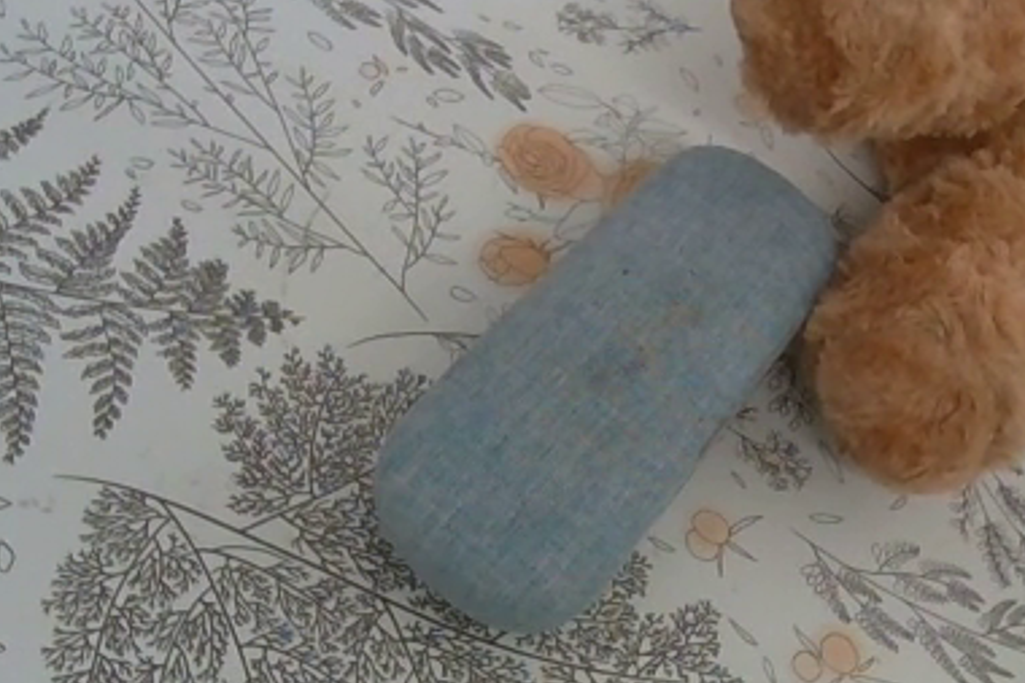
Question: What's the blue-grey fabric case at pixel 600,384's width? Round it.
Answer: approximately 6 cm

